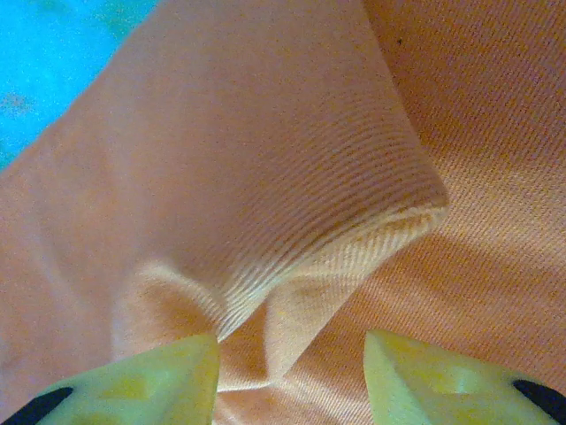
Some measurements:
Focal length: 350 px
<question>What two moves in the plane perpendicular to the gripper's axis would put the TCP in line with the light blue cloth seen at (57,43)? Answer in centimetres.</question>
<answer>left by 14, then up by 8</answer>
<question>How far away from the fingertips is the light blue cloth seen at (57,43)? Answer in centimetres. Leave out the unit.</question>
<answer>23</answer>
